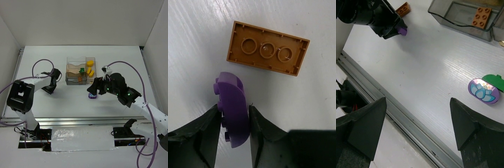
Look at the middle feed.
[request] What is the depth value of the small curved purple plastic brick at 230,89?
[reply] 11.4 cm
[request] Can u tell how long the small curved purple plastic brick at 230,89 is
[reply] 6.8 cm
